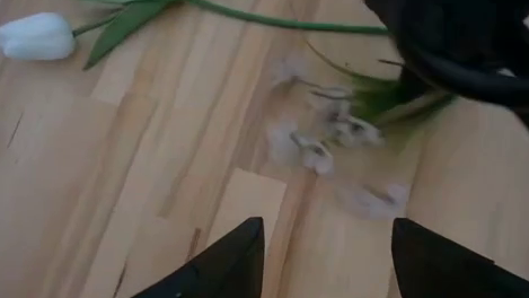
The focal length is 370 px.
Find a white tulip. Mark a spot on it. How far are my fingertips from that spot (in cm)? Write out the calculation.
Where the fingertips would meet: at (334, 237), depth ≈ 11.0 cm
White tulip: at (35, 38), depth ≈ 25.0 cm
Forward = object depth − fingertip depth = 25.0 − 11.0 = 14.0 cm
Right of the fingertips ≈ -19.3 cm
Down from the fingertips ≈ -11.2 cm
Total distance = √(forward² + right² + down²) = √(14.0² + (-19.3)² + (-11.2)²) = 26.3 cm
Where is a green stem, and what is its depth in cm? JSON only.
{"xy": [244, 16], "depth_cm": 29.6}
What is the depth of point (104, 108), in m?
0.271
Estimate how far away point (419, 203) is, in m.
0.281
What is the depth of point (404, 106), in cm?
29.7
